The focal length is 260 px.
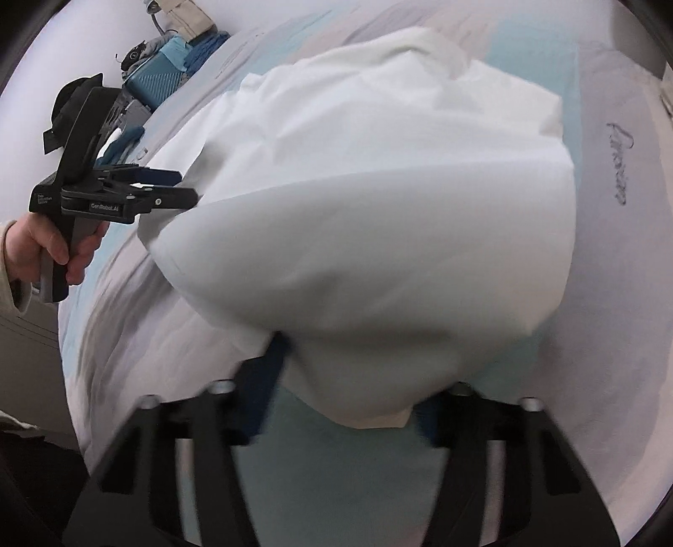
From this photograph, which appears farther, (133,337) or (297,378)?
(133,337)

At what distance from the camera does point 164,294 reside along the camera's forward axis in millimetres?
276

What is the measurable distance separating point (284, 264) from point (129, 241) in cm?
49.9

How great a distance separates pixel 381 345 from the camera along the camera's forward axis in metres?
0.098

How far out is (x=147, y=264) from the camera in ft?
1.055

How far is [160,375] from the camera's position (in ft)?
0.771

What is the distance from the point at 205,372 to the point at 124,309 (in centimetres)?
23.9

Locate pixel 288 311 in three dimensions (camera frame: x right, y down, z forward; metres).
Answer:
(-0.022, 0.016, 0.108)

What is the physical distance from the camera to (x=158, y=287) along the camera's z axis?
28.7 centimetres

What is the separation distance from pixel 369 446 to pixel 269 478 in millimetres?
95

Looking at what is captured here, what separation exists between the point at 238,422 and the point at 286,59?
643 mm

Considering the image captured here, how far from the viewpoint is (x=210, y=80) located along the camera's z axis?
0.636 meters

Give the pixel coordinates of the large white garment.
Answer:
(379, 236)

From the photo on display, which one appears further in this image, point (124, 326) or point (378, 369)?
point (124, 326)

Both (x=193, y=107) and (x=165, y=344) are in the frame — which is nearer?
(x=165, y=344)

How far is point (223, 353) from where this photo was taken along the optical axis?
0.214m

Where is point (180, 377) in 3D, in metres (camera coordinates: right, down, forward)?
(-0.170, 0.110, 0.223)

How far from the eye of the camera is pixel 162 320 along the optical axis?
260 millimetres
